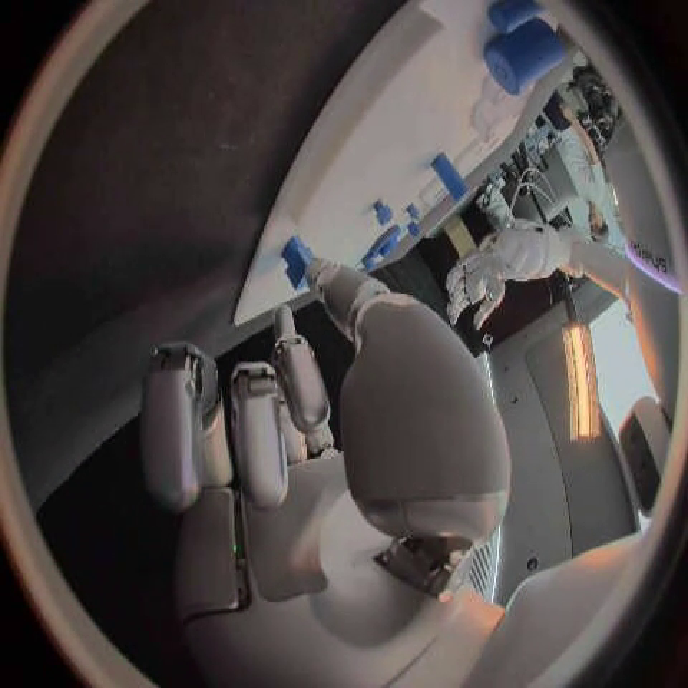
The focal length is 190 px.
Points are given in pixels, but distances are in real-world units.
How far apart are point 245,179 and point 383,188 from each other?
0.10m

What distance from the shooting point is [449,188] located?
129 mm

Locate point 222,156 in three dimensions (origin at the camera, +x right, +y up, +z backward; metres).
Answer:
(-0.044, 0.057, -0.053)

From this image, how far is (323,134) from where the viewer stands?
2.63 inches

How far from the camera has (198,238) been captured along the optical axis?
7.4 cm

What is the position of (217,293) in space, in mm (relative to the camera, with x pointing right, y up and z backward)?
(-85, 29, -119)

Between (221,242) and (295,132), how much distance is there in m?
0.06

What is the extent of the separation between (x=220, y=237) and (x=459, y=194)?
0.585 feet

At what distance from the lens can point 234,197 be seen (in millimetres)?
72

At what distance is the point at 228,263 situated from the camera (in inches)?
4.14

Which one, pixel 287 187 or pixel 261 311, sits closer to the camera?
pixel 287 187

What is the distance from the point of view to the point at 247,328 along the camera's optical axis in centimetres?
21.5

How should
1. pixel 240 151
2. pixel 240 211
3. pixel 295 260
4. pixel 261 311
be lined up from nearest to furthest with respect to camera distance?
1. pixel 240 151
2. pixel 240 211
3. pixel 295 260
4. pixel 261 311

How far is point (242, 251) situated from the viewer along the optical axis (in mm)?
108

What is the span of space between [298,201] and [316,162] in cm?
1.9

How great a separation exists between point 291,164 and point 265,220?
0.103ft

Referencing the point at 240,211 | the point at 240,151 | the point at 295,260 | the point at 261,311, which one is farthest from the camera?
the point at 261,311

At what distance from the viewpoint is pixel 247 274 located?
131 mm

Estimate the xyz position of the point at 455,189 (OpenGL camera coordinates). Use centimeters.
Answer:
(9.9, 10.5, -12.7)

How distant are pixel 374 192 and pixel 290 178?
6.8 cm

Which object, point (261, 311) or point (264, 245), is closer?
point (264, 245)

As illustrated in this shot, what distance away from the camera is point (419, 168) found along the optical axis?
12.8cm

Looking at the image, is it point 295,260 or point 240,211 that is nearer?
point 240,211
